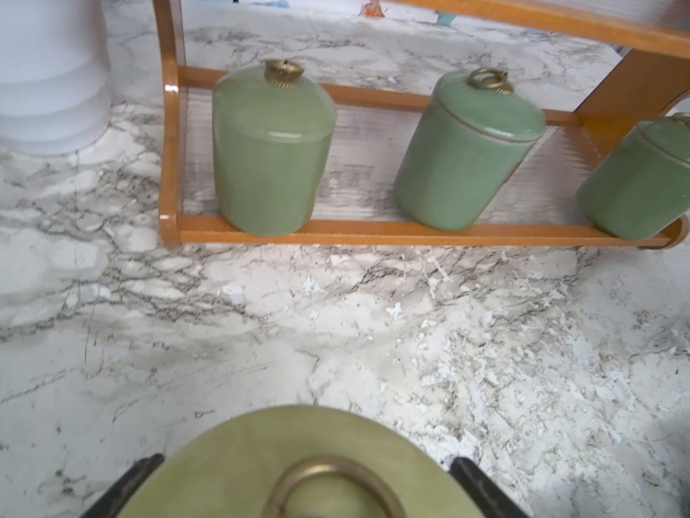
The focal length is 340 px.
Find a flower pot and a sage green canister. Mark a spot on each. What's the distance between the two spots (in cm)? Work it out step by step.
Flower pot: pixel (11, 43), depth ≈ 19.0 cm
Sage green canister: pixel (274, 111), depth ≈ 18.2 cm
Offset in the image plane ≈ 15.5 cm
Depth offset = 19.0 − 18.2 = 0.8 cm
Straight-line distance = √(offset in the image plane² + depth offset²) = √(15.5² + 0.8²) = 15.5 cm
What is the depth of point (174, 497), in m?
0.059
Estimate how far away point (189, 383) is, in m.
0.209
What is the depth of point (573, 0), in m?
0.204
